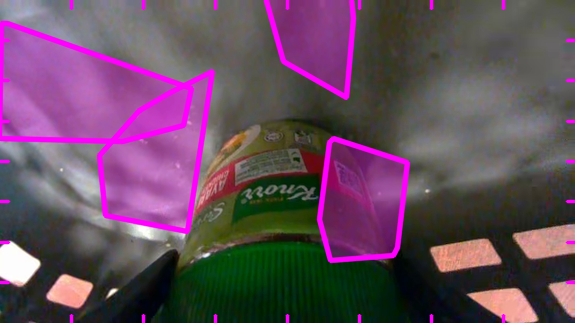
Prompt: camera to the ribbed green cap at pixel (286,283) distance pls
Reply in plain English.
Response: The ribbed green cap at pixel (286,283) sits 6.2 centimetres from the camera.

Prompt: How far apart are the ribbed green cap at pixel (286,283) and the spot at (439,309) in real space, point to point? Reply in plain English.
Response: The vector from the ribbed green cap at pixel (286,283) to the spot at (439,309) has a length of 3.3 centimetres.

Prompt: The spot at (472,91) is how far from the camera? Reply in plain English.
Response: The camera sees the spot at (472,91) at a depth of 11.1 centimetres.

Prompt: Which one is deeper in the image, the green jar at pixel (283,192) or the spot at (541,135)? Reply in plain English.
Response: Depth comparison of the spot at (541,135) and the green jar at pixel (283,192): the farther is the spot at (541,135).

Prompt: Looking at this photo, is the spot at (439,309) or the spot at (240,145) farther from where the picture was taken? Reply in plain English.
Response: Checking the spot at (439,309) against the spot at (240,145), the farther from the camera turns out to be the spot at (240,145).

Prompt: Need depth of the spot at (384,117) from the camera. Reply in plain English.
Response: The spot at (384,117) has a depth from the camera of 11.7 centimetres.

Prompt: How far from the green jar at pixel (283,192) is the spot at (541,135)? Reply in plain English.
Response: The 3D distance between the spot at (541,135) and the green jar at pixel (283,192) comes to 11.8 centimetres.

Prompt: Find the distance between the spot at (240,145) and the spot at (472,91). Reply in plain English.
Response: The straight-line distance between the spot at (240,145) and the spot at (472,91) is 9.1 centimetres.

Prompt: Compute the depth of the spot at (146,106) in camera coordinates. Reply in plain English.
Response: The depth at the spot at (146,106) is 11.4 centimetres.

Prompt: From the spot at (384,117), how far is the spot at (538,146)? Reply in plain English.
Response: The spot at (384,117) and the spot at (538,146) sit about 7.2 centimetres from each other.

